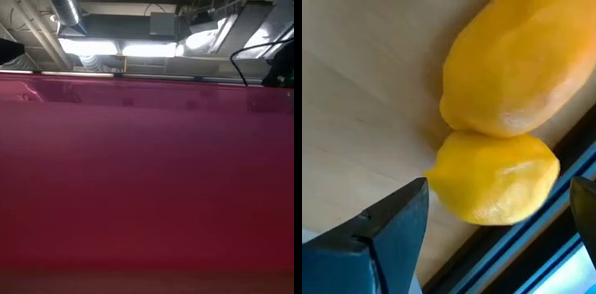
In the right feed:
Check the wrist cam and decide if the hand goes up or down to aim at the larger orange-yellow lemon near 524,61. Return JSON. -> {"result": "up"}
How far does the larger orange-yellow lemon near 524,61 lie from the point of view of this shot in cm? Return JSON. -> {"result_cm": 9.3}
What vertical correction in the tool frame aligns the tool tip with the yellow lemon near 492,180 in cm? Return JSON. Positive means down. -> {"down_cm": -0.2}
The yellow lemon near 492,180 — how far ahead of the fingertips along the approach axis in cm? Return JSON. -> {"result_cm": 0.7}
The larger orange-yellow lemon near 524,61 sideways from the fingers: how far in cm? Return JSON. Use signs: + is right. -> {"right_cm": 0.8}
